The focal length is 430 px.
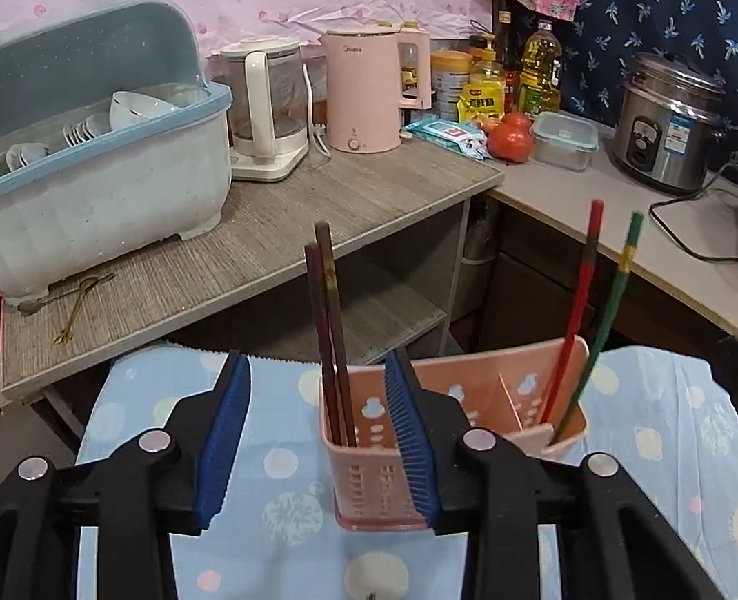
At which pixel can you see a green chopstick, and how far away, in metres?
(609, 315), 0.255 metres

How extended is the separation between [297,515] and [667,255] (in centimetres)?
64.2

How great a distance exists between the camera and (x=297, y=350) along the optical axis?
0.854m

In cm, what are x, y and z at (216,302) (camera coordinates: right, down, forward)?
(-16.7, 0.4, 44.9)

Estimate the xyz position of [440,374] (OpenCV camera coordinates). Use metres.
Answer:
(0.049, 0.051, 0.287)

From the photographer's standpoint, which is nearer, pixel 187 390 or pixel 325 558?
pixel 325 558

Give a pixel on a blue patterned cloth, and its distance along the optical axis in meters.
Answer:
(288, 554), 0.300 meters

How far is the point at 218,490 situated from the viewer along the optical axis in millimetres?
77

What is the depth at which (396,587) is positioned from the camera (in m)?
0.281

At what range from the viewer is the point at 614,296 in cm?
25.0

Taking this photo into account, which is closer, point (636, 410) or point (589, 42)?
point (636, 410)

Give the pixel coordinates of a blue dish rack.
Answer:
[74, 160]

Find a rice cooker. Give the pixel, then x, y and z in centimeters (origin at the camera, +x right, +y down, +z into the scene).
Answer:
(667,122), at (60.5, -31.7, 63.1)

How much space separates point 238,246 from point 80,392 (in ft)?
0.940

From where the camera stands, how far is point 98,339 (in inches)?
15.38

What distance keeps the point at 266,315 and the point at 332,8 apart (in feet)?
2.202

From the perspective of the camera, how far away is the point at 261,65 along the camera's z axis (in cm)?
53.7

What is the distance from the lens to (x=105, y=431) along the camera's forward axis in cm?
35.2

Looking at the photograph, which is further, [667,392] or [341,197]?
[341,197]

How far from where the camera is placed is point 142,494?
6.2 cm

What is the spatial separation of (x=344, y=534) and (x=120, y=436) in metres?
0.232

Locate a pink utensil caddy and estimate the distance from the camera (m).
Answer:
[370,489], 0.270 m
